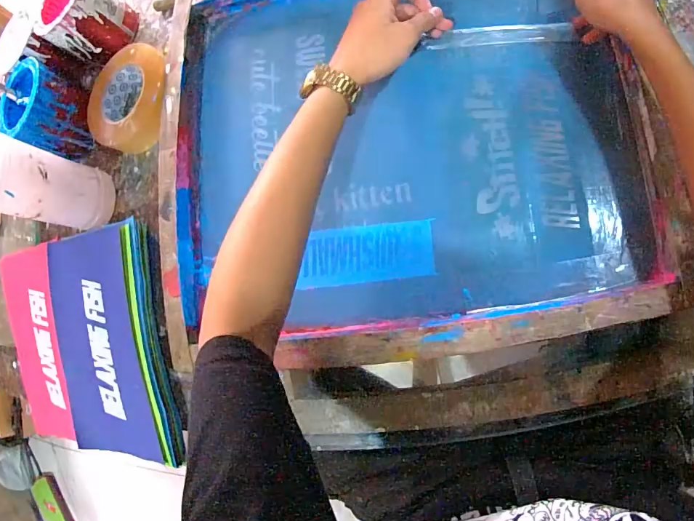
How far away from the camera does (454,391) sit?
442mm

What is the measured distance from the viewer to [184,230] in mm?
480

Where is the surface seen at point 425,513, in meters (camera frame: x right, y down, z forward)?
(0.072, 0.298, 0.457)

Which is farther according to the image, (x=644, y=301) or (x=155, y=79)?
(x=155, y=79)

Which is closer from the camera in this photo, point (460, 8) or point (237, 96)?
point (460, 8)

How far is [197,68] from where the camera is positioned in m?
0.513

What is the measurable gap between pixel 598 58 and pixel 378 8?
0.247m

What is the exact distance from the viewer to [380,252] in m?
0.451

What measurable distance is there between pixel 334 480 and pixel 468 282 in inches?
11.70

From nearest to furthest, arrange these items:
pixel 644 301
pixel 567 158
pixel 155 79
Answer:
pixel 644 301
pixel 567 158
pixel 155 79

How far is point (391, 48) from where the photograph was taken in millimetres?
363

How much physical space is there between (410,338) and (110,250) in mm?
376

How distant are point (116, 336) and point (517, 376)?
468 millimetres

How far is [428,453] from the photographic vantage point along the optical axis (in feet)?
1.473

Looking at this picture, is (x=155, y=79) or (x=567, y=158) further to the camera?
(x=155, y=79)

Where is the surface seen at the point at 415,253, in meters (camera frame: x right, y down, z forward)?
(0.069, -0.007, 0.443)

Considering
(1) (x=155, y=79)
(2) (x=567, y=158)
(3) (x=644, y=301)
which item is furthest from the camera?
(1) (x=155, y=79)

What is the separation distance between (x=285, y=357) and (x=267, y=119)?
261mm

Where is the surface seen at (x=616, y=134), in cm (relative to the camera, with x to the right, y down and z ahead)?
(27.6, -12.6, 38.6)

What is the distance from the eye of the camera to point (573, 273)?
1.319 ft

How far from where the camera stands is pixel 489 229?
1.391 ft

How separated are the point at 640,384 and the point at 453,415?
0.199 metres

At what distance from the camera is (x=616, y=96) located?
0.384m
